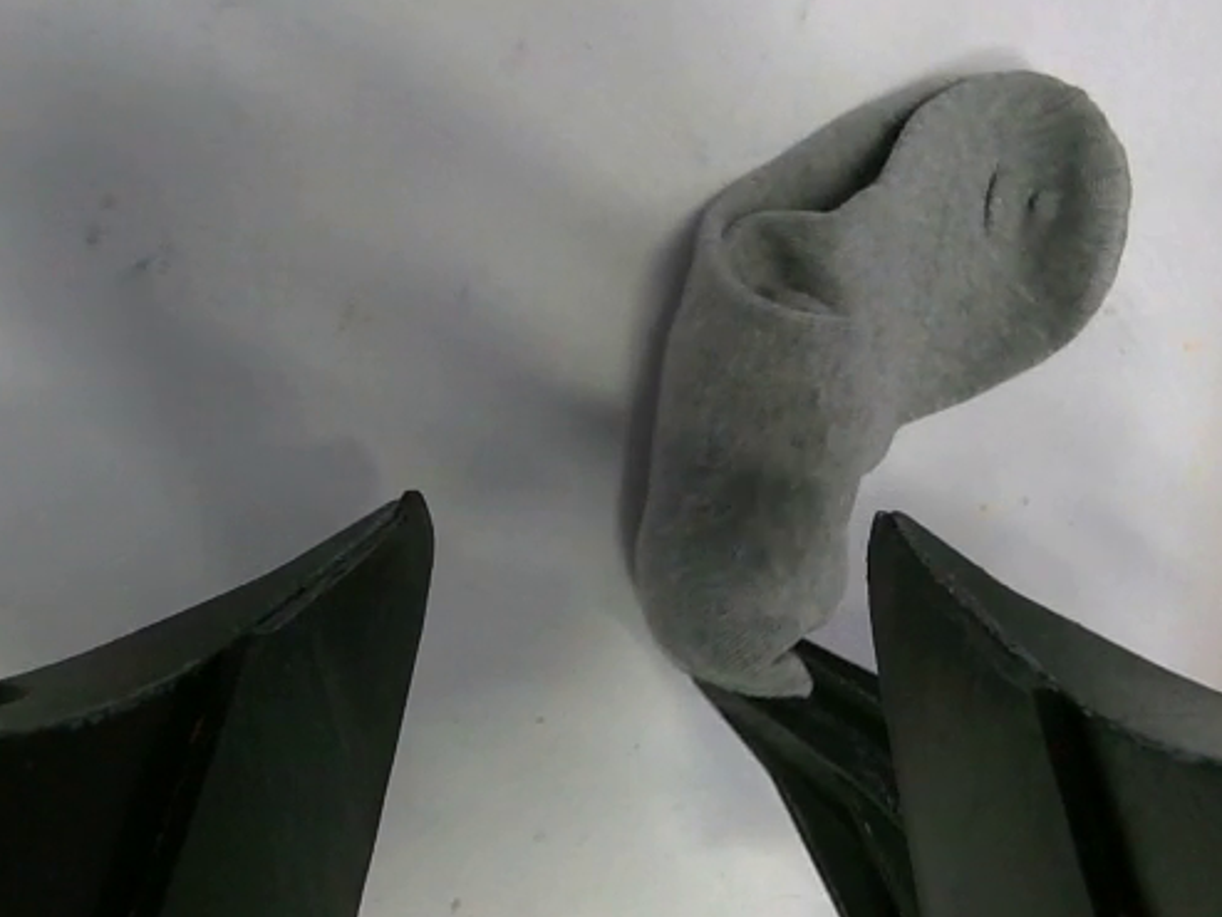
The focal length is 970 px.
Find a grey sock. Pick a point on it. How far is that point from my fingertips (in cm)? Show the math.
Where the fingertips would meet: pixel (649, 528), depth ≈ 14.9 cm
Grey sock: pixel (891, 358), depth ≈ 21.1 cm
Forward = object depth - fingertip depth = 21.1 - 14.9 = 6.2 cm
Right of the fingertips ≈ 5.0 cm
Down from the fingertips ≈ -3.0 cm
Distance = √(forward² + right² + down²) = √(6.2² + 5.0² + (-3.0)²) = 8.5 cm
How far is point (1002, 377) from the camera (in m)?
0.24
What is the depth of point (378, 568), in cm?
12.3
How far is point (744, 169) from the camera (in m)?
0.20
